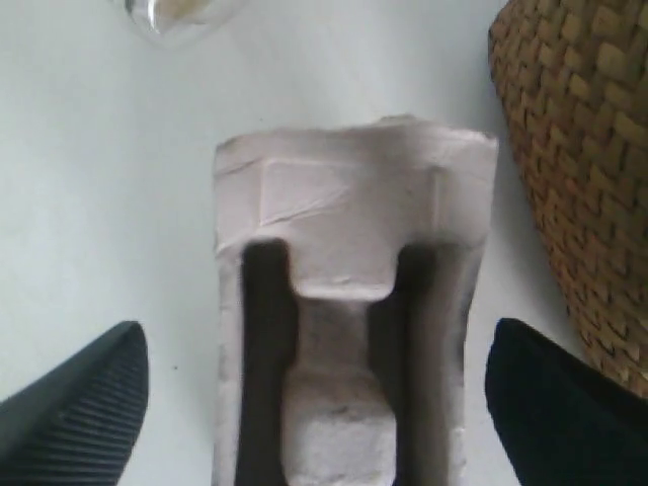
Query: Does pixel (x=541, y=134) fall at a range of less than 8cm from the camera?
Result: Nope
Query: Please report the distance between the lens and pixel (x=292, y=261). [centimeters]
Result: 13cm
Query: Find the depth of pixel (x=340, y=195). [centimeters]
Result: 13cm
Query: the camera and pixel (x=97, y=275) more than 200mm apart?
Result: Nope
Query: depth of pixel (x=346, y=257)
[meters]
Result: 0.13m
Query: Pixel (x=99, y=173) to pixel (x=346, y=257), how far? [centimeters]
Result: 10cm
